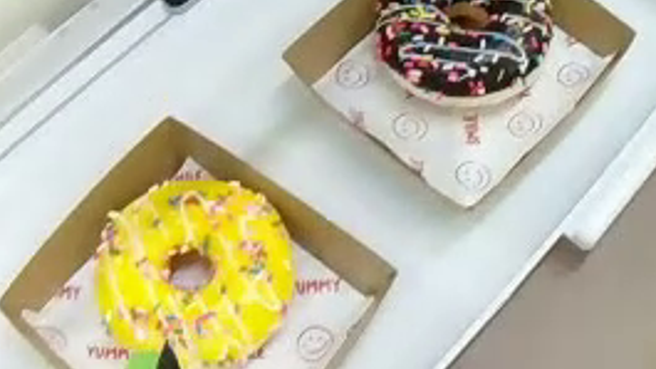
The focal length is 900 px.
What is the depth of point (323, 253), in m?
0.42
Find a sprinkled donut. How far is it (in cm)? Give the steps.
Pixel: (464, 30)
Edge pixels: (377, 27), (553, 27)
Size in the image = 553 - 377 = 176 px
True size ≈ 9.2 cm
Depth = focal length * true size / size in the image = 900 * 9.2 / 176 = 47.0 cm
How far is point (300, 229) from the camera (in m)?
0.42
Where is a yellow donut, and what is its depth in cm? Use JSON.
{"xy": [216, 323], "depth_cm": 38.0}
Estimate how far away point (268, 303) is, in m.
0.39
